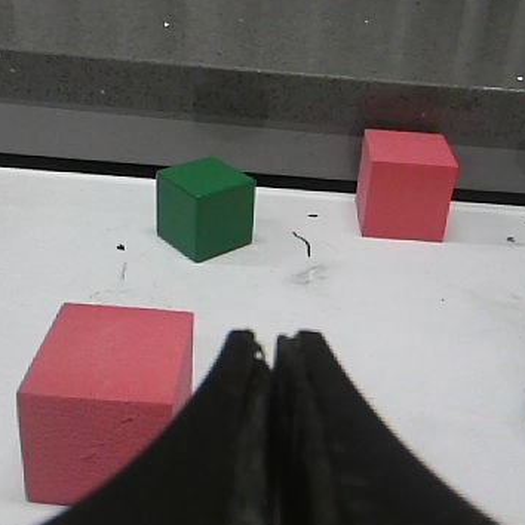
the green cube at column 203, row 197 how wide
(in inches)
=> Best guess: 2.5 inches.
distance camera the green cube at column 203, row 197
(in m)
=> 0.456 metres.
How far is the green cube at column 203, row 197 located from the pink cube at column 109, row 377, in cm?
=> Somewhere around 19.1 centimetres.
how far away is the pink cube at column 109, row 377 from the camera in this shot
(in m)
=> Around 0.282 metres.
